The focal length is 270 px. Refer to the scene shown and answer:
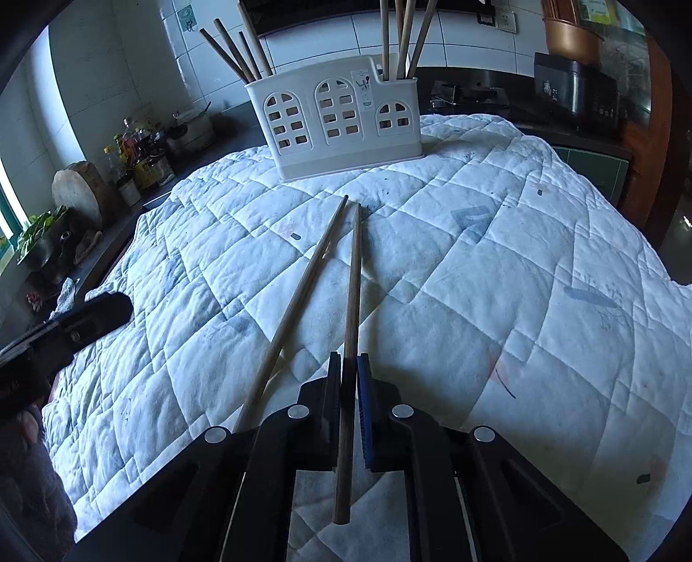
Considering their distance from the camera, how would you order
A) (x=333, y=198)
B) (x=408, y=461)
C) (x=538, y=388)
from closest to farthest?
(x=408, y=461) < (x=538, y=388) < (x=333, y=198)

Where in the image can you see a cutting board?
[77, 190]

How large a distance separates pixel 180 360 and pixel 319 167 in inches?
10.45

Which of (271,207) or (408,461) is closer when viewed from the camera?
(408,461)

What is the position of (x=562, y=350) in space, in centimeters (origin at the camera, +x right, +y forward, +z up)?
(12.5, 11.3, -3.2)

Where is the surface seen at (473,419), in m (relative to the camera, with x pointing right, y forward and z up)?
(0.062, 0.107, -0.060)

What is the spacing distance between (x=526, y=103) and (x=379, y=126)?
33.91 inches

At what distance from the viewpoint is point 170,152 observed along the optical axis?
718 mm

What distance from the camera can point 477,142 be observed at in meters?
0.315

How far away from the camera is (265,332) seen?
6.54 inches

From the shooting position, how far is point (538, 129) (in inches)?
16.77

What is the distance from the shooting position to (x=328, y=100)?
0.783 ft

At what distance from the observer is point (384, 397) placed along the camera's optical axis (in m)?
0.092

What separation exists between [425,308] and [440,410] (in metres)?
0.062

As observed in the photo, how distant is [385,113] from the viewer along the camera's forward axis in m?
0.253

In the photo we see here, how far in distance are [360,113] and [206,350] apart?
0.927ft

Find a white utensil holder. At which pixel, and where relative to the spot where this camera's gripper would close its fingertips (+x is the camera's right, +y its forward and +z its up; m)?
(343,118), offset (-0.003, 0.127, 0.237)

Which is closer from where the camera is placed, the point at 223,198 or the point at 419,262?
the point at 419,262

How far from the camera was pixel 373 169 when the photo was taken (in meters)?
0.294
